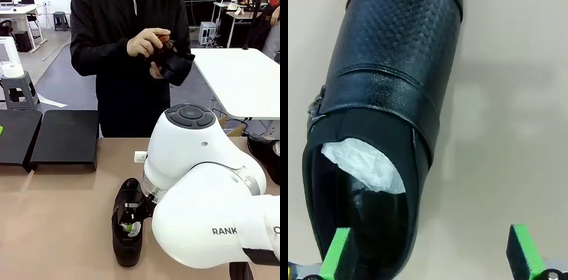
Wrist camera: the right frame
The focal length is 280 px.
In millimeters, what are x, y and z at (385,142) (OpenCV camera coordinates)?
(-20, 1, 133)

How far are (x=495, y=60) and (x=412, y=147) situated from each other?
4.34 inches

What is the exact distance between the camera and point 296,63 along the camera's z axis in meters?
0.227

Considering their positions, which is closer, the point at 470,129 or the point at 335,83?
the point at 335,83

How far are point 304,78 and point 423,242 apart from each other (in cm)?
18.0

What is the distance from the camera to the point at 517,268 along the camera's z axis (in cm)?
10.9

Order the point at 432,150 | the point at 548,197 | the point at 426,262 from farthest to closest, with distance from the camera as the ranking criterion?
the point at 426,262 > the point at 548,197 > the point at 432,150

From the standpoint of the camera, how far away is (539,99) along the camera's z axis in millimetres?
210

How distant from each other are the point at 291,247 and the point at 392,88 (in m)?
0.227

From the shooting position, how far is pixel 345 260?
0.367 feet

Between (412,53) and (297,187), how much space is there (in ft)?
0.581

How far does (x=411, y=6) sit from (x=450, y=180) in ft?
0.452

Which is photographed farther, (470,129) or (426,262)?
(426,262)

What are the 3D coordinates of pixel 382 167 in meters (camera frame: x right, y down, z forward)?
(-0.024, 0.015, 0.152)

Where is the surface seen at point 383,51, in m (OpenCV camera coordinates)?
(-0.024, -0.048, 0.149)

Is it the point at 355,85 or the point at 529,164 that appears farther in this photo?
the point at 529,164

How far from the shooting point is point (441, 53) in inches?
6.55

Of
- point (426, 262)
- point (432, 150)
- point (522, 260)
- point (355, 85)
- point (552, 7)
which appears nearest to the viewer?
point (522, 260)

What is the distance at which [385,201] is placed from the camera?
16.8 centimetres

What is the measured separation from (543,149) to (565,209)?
0.059 meters

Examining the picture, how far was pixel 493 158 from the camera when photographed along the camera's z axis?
22.3 cm

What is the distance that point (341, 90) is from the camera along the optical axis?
144 mm

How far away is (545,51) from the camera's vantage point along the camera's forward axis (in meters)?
0.202
